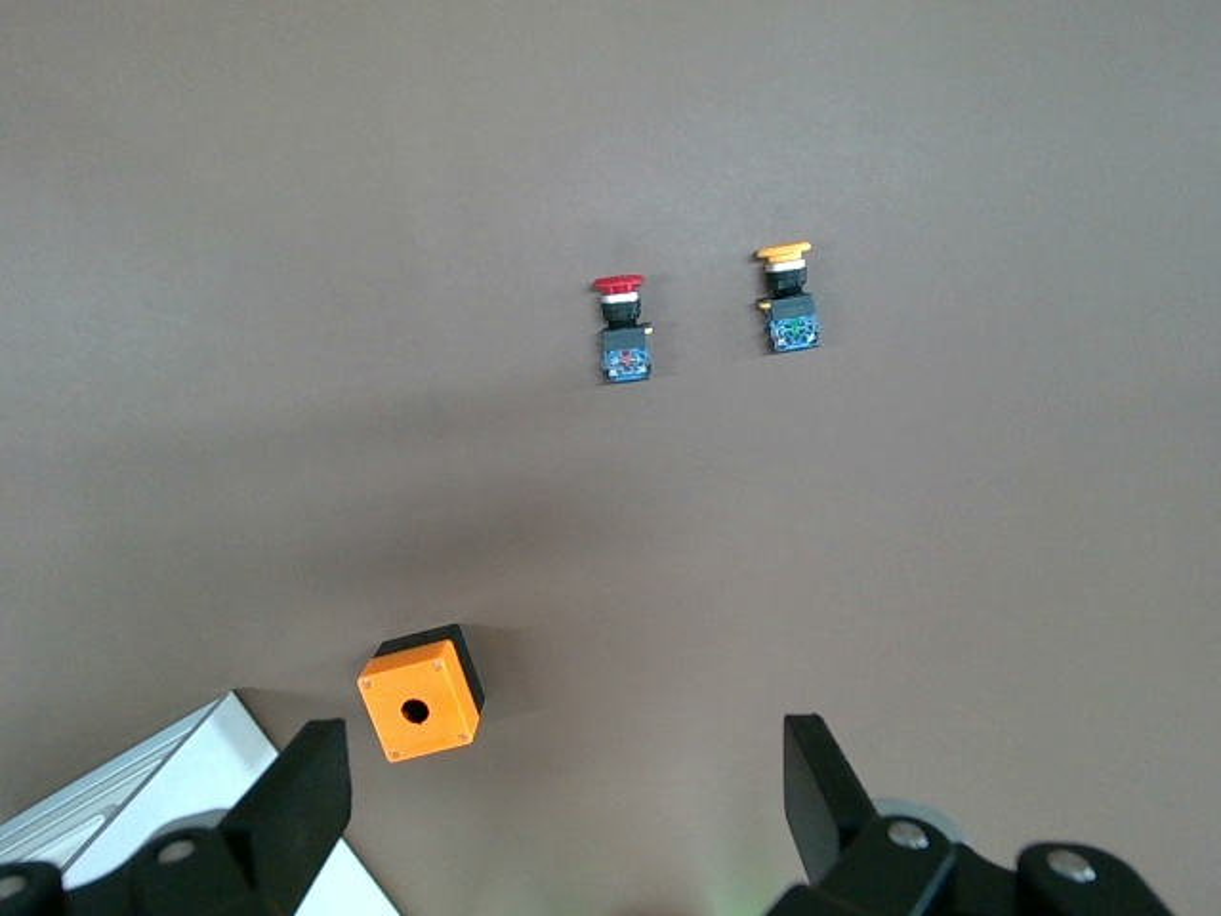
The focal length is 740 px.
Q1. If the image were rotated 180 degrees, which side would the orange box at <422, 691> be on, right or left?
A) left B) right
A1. B

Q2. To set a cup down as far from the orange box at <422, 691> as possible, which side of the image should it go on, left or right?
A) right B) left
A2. A

